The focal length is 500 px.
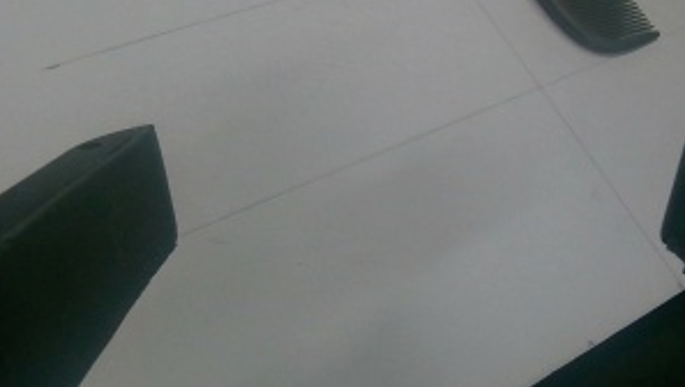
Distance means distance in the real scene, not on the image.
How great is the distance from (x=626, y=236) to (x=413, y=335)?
10.2 centimetres

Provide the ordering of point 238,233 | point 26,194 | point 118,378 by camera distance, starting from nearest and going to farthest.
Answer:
1. point 26,194
2. point 118,378
3. point 238,233

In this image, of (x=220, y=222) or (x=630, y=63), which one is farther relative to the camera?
(x=630, y=63)

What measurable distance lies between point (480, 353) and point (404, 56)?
5.34 inches

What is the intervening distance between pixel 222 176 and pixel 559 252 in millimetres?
140

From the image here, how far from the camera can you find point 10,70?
21.8 centimetres

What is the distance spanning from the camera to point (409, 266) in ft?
0.637

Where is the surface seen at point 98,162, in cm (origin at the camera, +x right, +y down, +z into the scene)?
(-3.4, -0.4, 7.4)

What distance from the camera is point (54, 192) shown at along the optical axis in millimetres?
67

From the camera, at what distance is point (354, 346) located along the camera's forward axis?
181mm

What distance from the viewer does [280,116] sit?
217 millimetres

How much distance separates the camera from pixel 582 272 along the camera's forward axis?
0.197 m

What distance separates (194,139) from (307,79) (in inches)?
2.18

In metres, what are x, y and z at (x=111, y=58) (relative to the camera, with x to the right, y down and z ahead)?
(-0.099, -0.058, 0.223)

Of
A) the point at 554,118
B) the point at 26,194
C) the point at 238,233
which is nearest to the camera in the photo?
the point at 26,194

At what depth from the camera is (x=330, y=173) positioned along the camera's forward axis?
207 millimetres

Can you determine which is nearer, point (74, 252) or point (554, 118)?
point (74, 252)

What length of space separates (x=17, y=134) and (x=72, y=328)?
6.73 inches

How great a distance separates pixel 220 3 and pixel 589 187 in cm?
18.9

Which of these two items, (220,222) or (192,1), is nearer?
(220,222)

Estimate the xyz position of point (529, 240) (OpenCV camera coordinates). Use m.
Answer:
(0.077, 0.019, 0.201)

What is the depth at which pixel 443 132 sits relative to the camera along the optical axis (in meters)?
0.218

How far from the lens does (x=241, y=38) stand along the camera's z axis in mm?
232
